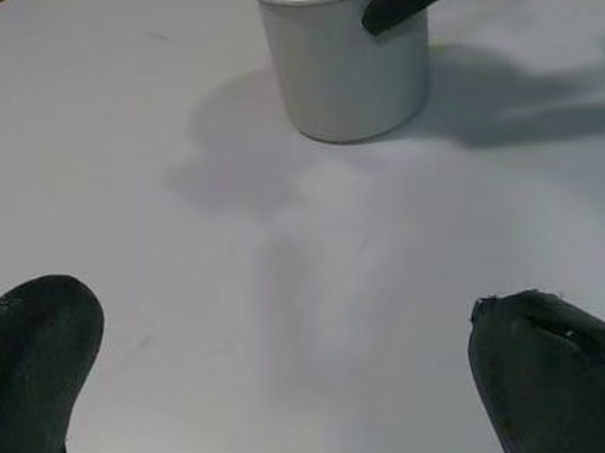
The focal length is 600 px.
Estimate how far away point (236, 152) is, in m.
0.32
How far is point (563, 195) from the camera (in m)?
0.24
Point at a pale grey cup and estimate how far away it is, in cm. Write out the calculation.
Position in the image: (351, 84)
Edge pixels: (268, 41), (427, 31)
Span in pixels = √((427 − 268)² + (41 − 31)²) = 159 px
Actual span ≈ 7.3 cm
Depth = focal length × actual span / span in pixels = 600 × 7.3 / 159 = 27.5 cm
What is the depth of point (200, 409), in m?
0.22
